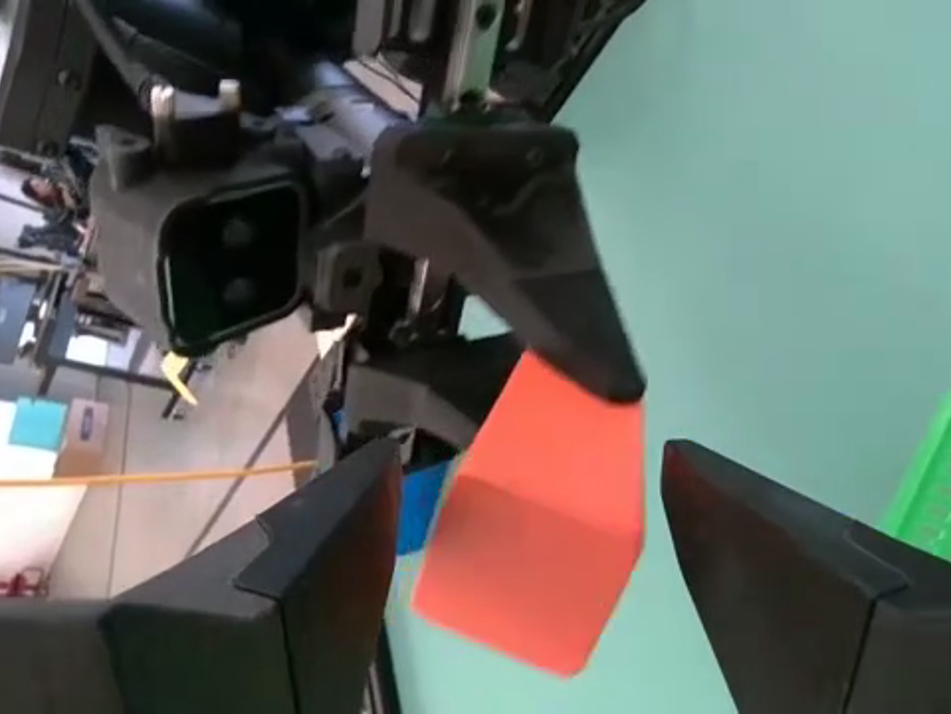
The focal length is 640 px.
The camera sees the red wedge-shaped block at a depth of 96 mm.
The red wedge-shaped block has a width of 29 mm.
